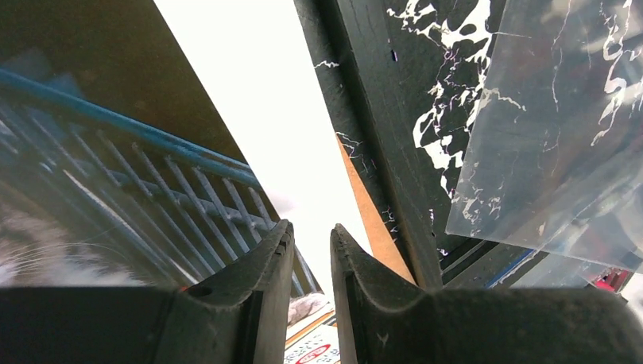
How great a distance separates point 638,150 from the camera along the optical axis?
0.35 metres

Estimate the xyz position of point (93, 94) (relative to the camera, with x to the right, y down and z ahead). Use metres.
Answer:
(-0.065, -0.025, 0.096)

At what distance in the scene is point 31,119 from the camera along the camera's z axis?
92 mm

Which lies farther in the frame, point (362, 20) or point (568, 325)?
point (362, 20)

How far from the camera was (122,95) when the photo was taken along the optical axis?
100 mm

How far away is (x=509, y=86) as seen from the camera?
0.19m

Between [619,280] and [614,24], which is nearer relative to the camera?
[614,24]

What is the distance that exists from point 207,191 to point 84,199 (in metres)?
0.04

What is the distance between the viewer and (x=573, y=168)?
0.31 meters

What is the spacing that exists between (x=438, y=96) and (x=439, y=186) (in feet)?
0.22

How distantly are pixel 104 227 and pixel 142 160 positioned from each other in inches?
1.19

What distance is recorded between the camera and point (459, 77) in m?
0.17

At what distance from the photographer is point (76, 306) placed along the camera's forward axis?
0.103ft

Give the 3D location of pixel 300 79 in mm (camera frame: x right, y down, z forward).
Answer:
(-8, -37, 125)

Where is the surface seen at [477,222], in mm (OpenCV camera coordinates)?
(124, 33, 274)

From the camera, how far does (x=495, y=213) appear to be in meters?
0.28

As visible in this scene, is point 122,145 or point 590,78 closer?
point 122,145

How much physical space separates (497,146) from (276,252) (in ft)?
0.59

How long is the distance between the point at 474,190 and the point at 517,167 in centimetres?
4.2

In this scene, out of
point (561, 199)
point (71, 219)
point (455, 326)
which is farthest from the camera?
point (561, 199)

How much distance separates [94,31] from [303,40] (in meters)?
0.06

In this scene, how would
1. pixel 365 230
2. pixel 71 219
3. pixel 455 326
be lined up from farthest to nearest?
pixel 365 230, pixel 71 219, pixel 455 326

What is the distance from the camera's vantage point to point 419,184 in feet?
0.66
